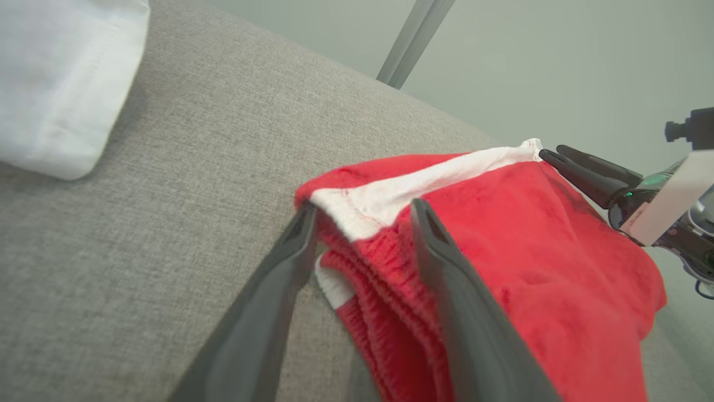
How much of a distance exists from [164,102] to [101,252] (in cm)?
8.4

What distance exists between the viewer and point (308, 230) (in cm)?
8.9

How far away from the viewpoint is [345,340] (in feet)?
0.34

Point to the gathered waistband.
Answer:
(385,262)

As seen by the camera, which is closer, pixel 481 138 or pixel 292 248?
pixel 292 248

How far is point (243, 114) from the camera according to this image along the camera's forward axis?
157 millimetres

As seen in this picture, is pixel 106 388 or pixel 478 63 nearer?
pixel 106 388

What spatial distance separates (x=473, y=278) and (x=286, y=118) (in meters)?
0.14

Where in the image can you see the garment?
[530,235]

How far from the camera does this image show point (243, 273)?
0.337ft

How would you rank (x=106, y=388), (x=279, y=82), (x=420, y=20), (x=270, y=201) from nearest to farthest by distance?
1. (x=106, y=388)
2. (x=270, y=201)
3. (x=279, y=82)
4. (x=420, y=20)

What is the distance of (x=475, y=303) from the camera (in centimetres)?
6.6

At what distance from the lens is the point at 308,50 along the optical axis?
0.871ft

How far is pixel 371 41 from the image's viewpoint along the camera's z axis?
1.857 feet

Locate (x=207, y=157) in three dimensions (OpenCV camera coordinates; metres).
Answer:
(-0.071, -0.016, 0.128)

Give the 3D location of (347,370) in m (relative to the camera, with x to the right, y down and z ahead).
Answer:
(-0.004, 0.066, 0.098)

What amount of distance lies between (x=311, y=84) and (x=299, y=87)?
15 millimetres

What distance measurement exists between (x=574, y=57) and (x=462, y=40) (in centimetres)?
27.5

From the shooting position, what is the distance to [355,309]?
0.11m
